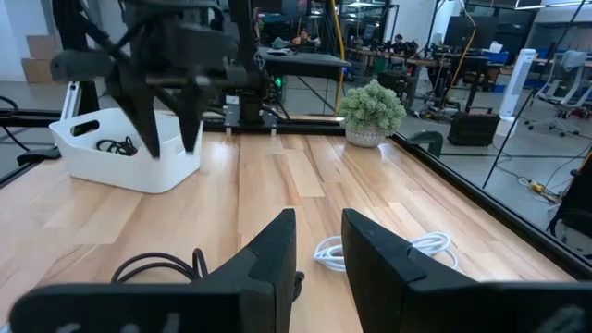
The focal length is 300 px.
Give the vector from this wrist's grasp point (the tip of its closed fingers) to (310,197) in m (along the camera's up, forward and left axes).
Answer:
(-0.030, 0.375, -0.014)

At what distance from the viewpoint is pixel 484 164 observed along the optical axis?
3.162m

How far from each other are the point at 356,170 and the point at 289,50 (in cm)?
93.4

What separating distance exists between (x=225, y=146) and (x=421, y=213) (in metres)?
0.411

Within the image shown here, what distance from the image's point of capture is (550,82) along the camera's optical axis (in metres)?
4.246

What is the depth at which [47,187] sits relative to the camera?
443mm

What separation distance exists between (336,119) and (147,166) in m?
0.549

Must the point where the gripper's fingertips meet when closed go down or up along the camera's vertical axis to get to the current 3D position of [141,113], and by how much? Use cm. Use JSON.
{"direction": "up", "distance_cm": 7.0}

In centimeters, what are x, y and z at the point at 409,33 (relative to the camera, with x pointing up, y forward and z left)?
(201.3, 449.1, -172.1)

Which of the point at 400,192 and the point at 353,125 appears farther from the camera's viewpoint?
the point at 353,125

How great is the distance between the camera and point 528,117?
15.136 feet

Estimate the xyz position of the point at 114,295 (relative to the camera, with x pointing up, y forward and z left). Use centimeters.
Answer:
(-1.5, 3.6, 2.2)

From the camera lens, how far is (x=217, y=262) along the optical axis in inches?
13.00

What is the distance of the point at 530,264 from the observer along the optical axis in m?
0.380

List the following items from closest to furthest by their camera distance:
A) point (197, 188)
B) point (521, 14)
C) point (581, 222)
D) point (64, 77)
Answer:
point (64, 77), point (197, 188), point (581, 222), point (521, 14)

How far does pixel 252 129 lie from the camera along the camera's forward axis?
74.5 centimetres

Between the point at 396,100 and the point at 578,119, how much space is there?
5.530 m

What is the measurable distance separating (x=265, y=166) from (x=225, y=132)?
8.20 inches

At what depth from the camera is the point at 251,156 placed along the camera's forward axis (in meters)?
0.611

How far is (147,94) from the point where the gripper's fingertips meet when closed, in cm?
24.8

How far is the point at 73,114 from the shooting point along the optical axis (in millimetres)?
600

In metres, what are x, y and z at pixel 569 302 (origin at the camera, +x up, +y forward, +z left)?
(-0.017, 0.036, -0.033)

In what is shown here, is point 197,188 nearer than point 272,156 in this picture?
Yes

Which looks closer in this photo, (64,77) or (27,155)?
(64,77)

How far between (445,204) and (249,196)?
32.7 centimetres

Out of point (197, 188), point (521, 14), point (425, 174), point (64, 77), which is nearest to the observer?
point (64, 77)

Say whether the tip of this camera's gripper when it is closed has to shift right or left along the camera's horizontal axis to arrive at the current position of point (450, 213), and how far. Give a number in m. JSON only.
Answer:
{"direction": "right", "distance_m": 0.238}
